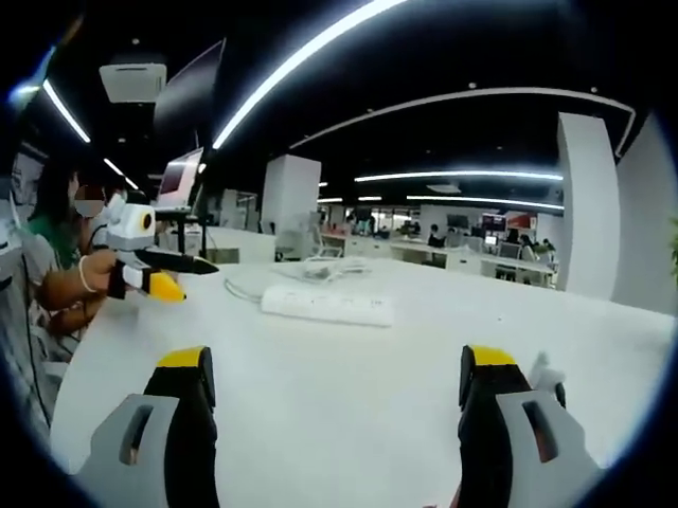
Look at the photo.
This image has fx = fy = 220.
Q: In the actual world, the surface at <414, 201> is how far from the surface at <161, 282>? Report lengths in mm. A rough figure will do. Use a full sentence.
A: Measured in 3D, the distance from the surface at <414, 201> to the surface at <161, 282> is 5674 millimetres.
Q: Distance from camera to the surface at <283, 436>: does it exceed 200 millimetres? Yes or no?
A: no
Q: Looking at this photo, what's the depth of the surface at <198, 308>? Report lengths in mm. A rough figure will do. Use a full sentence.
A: Seen from the camera, the surface at <198, 308> lies at a depth of 310 millimetres.
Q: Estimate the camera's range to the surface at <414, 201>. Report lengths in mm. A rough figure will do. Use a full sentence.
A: The camera sees the surface at <414, 201> at a depth of 5289 millimetres.
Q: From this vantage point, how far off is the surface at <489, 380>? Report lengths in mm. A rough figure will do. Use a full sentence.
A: Along the camera's viewing axis, the surface at <489, 380> is 61 millimetres out.
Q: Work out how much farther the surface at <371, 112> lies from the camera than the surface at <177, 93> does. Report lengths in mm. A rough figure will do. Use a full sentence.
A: Behind the surface at <177, 93>, at a greater camera distance, sits the surface at <371, 112>, by 2316 millimetres.
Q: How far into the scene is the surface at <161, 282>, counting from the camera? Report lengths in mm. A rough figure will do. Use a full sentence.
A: From the viewpoint of this photo, the surface at <161, 282> is 203 millimetres away.
